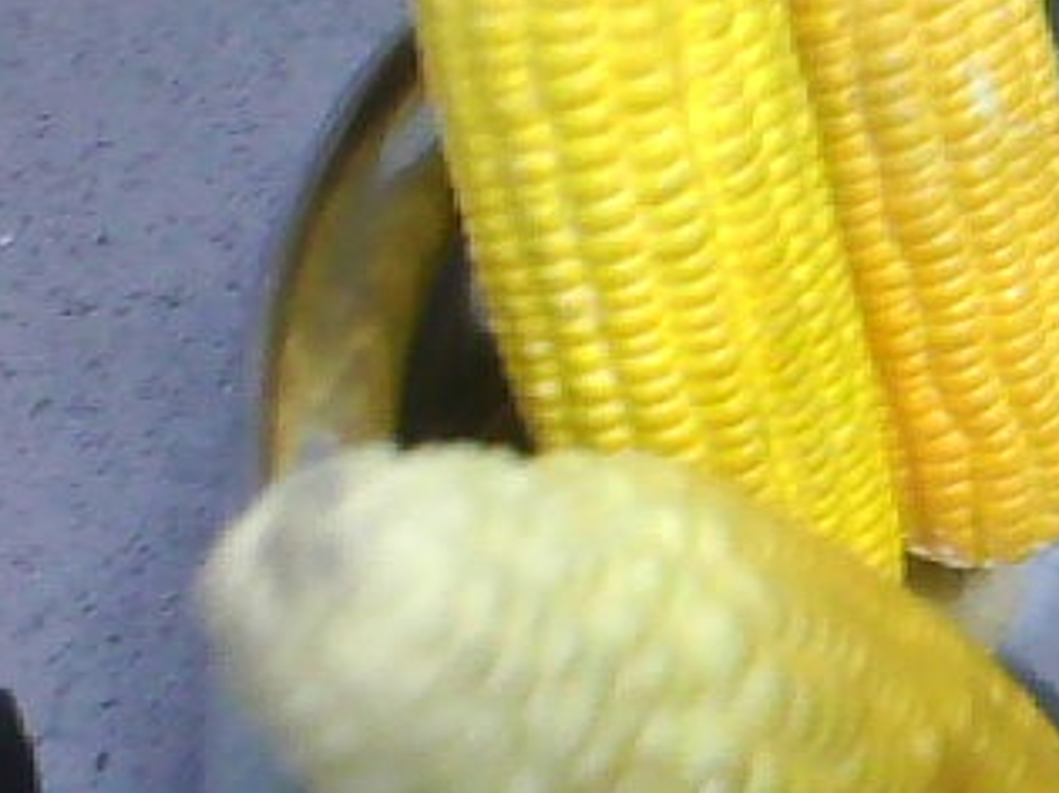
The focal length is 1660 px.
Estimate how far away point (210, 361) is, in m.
0.368
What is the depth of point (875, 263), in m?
0.251
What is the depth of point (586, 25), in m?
0.197
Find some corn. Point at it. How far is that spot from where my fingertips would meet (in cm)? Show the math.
Where the fingertips would meet: pixel (575, 769), depth ≈ 12.0 cm
Corn: pixel (633, 162), depth ≈ 20.5 cm
Ahead = object depth − fingertip depth = 20.5 − 12.0 = 8.5 cm
Right of the fingertips ≈ 0.7 cm
Down from the fingertips ≈ -5.4 cm
Straight-line distance = √(ahead² + right² + down²) = √(8.5² + 0.7² + (-5.4)²) = 10.1 cm
